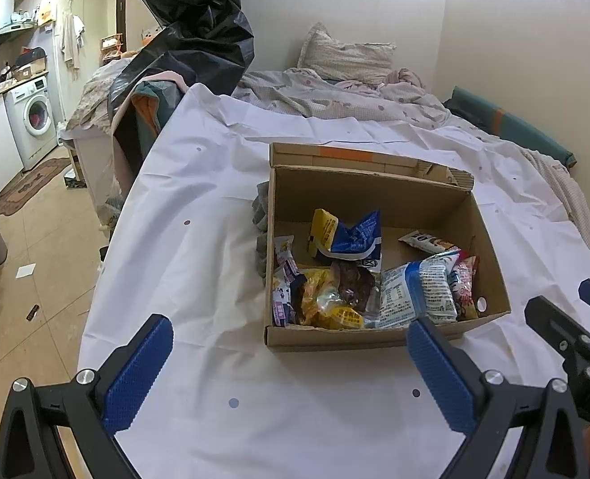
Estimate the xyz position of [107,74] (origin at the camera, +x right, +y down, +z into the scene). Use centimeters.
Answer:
(-58.4, -51.7, 59.7)

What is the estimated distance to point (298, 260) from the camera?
355 millimetres

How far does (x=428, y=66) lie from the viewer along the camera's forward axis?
4.805 ft

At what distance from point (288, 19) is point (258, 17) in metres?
0.174

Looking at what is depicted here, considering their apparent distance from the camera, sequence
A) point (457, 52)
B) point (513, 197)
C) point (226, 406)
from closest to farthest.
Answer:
point (226, 406) → point (513, 197) → point (457, 52)

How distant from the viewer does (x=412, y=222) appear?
390mm

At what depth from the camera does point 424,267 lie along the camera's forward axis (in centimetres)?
26.3

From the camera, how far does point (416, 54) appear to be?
1.409 m

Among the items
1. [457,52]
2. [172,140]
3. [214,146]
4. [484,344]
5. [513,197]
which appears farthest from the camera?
[457,52]

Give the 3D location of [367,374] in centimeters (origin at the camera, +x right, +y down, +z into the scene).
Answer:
(7.8, 14.4, 26.3)

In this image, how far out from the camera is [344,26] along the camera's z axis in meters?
1.264

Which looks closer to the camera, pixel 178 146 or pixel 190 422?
pixel 190 422

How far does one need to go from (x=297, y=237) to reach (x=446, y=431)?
31.1cm

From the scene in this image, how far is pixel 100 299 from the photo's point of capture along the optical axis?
0.927ft

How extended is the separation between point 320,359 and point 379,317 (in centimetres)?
7.7

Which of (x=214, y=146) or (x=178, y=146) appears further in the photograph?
(x=214, y=146)

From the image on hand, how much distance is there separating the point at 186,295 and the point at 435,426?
0.329m

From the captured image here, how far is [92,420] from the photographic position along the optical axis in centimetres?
4.4

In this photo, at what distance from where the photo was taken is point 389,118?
89.2 cm

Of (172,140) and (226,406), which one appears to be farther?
(172,140)

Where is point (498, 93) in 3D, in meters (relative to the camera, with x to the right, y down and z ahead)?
(1.151, -0.819, 1.074)

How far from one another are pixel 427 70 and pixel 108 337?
2.116m

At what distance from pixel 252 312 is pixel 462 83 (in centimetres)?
184.7
